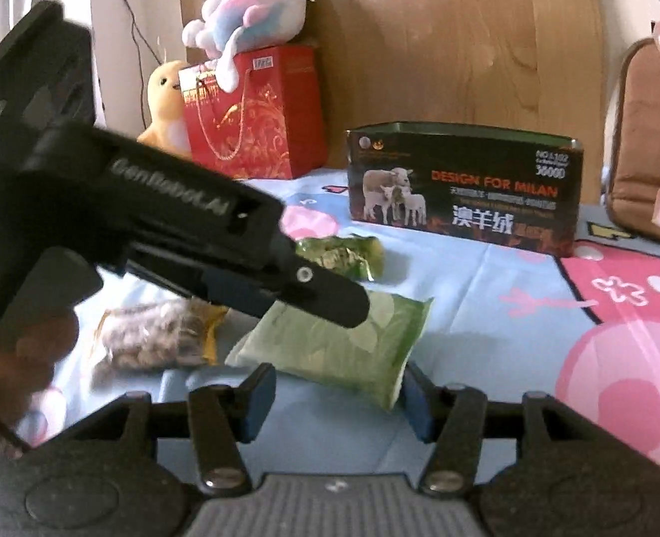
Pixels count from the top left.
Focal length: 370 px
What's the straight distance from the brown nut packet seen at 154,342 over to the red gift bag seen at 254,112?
Around 41.1 cm.

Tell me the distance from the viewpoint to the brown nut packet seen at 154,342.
17.5 cm.

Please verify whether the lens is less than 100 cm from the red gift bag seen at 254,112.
Yes

